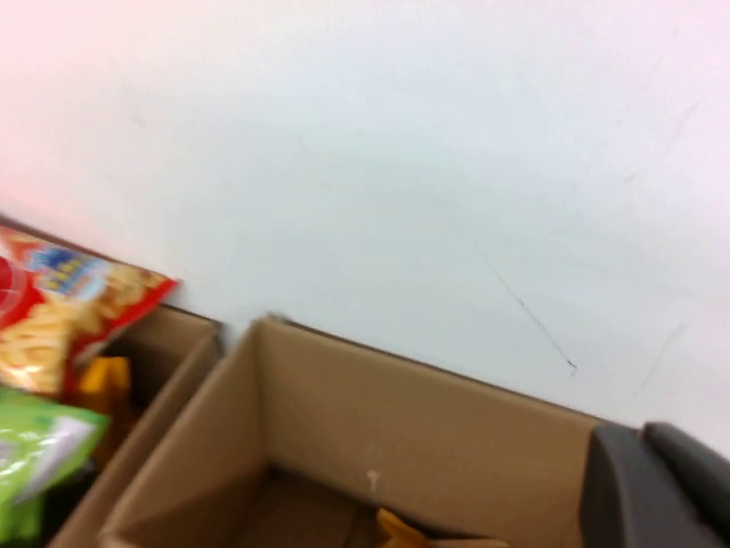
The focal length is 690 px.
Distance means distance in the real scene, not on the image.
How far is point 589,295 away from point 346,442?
22.8 cm

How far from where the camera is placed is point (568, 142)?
0.992 ft

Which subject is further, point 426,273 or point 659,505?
point 426,273

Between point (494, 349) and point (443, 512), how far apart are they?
16.5 centimetres

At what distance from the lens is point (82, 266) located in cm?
48.0

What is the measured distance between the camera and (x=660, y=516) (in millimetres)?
85

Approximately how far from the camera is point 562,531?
1.579 ft

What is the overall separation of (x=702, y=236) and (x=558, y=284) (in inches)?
2.92

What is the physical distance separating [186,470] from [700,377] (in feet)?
0.98

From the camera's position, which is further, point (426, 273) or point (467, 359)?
point (467, 359)

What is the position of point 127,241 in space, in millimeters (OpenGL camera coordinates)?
(-160, 33, -471)

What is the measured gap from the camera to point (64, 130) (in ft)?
1.35

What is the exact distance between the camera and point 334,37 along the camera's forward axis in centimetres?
30.5

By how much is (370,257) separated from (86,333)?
0.643 feet

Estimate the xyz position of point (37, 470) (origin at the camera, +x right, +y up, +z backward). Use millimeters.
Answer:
(-178, -99, -381)

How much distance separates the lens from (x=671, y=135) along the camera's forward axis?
28.4cm

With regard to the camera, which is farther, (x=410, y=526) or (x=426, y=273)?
(x=410, y=526)

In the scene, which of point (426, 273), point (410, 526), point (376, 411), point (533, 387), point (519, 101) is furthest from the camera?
point (410, 526)

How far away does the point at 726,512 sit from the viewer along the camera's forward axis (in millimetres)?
89

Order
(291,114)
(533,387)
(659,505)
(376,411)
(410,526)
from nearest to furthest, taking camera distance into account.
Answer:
(659,505) < (291,114) < (533,387) < (376,411) < (410,526)

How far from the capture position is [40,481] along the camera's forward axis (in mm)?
385

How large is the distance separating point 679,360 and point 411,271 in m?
0.15

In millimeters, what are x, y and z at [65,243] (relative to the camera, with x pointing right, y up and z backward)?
(-215, 34, -504)
